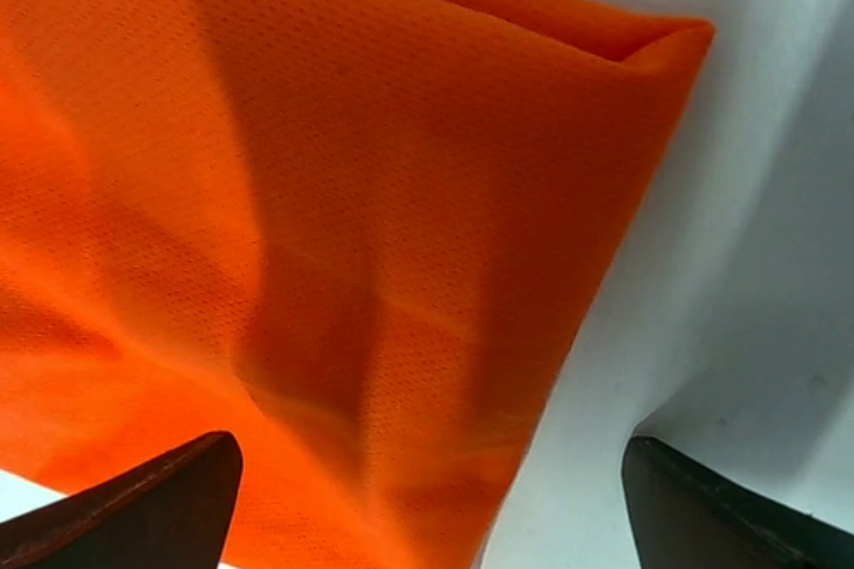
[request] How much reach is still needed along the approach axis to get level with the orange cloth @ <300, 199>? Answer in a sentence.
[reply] The axial distance from the jaws to the orange cloth @ <300, 199> is 0.9 centimeters.
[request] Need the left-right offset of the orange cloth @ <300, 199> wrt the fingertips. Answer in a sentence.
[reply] The left-right offset of the orange cloth @ <300, 199> with respect to the end effector is 2.0 centimeters to the left.
